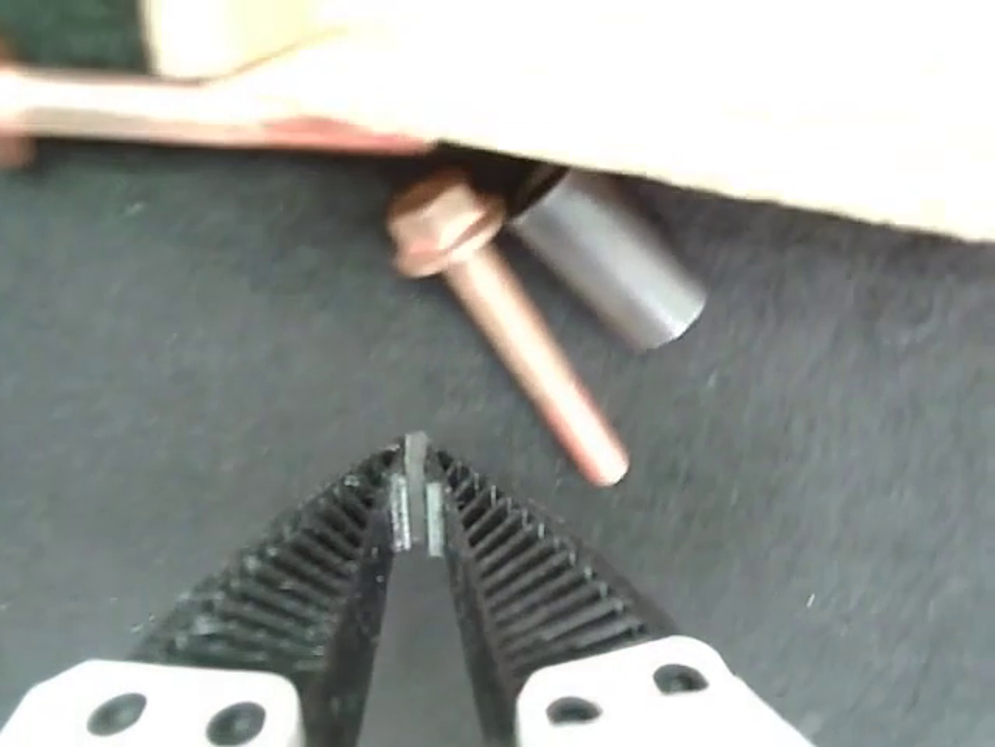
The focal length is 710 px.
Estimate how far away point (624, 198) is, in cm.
11.3
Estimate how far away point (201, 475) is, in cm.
15.1
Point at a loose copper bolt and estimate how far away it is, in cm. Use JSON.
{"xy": [506, 350], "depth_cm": 12.7}
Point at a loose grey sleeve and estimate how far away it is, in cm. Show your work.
Pixel: (607, 280)
Edge pixels: (577, 295), (649, 222)
Span in pixels = √((649 - 577)² + (295 - 222)²) = 103 px
Actual span ≈ 1.7 cm
Depth = focal length × actual span / span in pixels = 710 × 1.7 / 103 = 11.7 cm
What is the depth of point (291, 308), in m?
0.129
